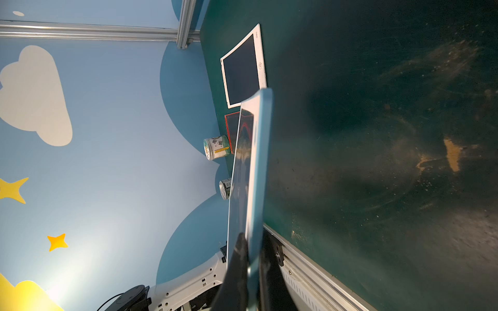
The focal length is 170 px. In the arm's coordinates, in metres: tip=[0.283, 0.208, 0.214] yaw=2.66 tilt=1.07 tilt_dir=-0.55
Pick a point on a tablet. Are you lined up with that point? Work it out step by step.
Tablet: at (256, 167)
Where the gripper would land if lowered vertically: (418, 160)
Error right in the image ≈ 0.001 m
Error up in the image ≈ 0.047 m, after correcting for the viewing angle (in raw pixels, the point is below the landing spot)
Image right, in the arm's axes = (cos(yaw), sin(yaw)) = (cos(2.66), sin(2.66)) = (-0.886, 0.463)
Image up, in the arm's axes = (-sin(yaw), cos(yaw)) = (-0.463, -0.886)
Move = error right × image right + error up × image up = 0.001 × (-0.886, 0.463) + 0.047 × (-0.463, -0.886) = (-0.023, -0.041) m
Target = tip + move = (0.283, 0.208) + (-0.023, -0.041) = (0.260, 0.167) m
Length of the move = √((-0.023)² + (-0.041)²) = 0.047 m
Lined up (within 0.02 m)? 0.047 ≥ 0.02, so no
